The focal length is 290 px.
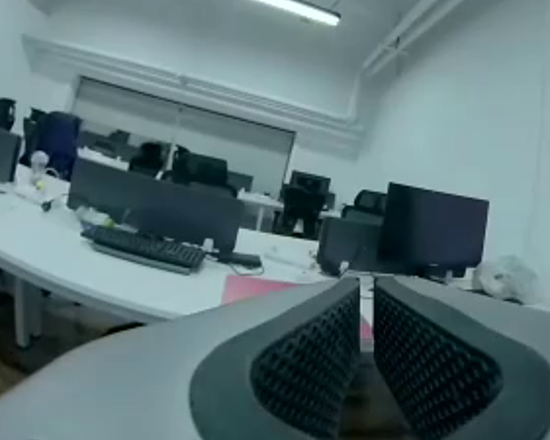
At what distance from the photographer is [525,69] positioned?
46.86 inches

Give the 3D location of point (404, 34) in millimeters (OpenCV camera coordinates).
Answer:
(1353, -2028, 2576)

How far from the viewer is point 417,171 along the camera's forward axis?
2482 millimetres

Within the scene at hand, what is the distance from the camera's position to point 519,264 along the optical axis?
1.18 metres

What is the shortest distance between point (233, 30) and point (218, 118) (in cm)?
133.9

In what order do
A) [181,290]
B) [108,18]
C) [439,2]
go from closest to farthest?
[181,290] → [439,2] → [108,18]

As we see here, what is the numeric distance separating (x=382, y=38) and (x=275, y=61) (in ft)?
5.35

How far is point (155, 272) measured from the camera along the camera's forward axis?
1.03 m

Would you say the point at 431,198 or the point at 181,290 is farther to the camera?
the point at 431,198

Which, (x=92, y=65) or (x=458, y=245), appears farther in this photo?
(x=92, y=65)

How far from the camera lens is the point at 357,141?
4.27 m

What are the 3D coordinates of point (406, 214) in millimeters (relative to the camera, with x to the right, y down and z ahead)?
(582, -7, 1260)

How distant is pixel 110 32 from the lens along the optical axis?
384.3 cm

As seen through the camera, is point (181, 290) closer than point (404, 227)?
Yes

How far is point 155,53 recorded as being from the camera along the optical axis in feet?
12.91

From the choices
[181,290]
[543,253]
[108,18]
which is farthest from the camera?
[108,18]

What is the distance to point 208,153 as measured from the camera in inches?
173.54

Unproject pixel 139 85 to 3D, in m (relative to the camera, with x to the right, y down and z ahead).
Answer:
(-2.144, -1.892, 4.208)

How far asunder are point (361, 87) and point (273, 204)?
6.819ft

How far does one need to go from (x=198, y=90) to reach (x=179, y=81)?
1.167 ft

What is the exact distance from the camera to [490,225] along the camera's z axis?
59.51 inches

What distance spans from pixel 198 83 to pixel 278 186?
72.94 inches

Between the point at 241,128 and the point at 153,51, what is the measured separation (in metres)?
1.74
